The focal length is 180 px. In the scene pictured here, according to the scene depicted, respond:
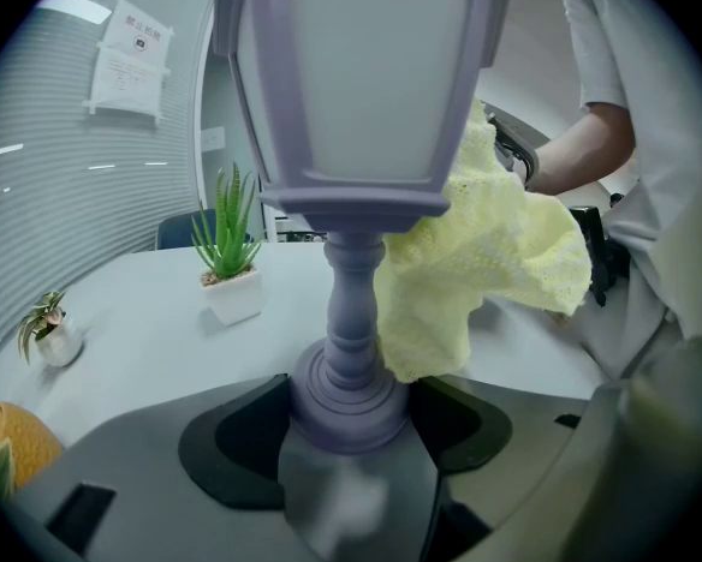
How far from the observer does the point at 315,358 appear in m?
0.100

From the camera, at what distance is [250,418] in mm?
48

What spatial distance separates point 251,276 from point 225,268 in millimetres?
24

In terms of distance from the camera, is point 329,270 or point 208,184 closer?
point 329,270

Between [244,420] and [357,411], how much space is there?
52 mm

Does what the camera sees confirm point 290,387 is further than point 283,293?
No

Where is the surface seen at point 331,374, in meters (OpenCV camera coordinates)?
(-0.010, 0.046, 0.083)

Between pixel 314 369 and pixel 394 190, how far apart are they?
0.094m

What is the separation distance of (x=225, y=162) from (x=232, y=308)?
1.998 metres

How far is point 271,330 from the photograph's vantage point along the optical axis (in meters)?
0.151

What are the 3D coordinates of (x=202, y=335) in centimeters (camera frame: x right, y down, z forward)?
(-13.7, 5.0, 13.5)

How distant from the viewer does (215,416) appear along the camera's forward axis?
3.8 centimetres

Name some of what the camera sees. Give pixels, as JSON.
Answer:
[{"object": "purple lamp", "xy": [354, 155]}]

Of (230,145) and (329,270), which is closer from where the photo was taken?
(329,270)

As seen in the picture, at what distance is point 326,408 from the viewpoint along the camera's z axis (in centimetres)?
7.7

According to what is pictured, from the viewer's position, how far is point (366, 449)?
8.3 cm

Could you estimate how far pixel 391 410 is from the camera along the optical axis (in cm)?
7.8

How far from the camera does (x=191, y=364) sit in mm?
107
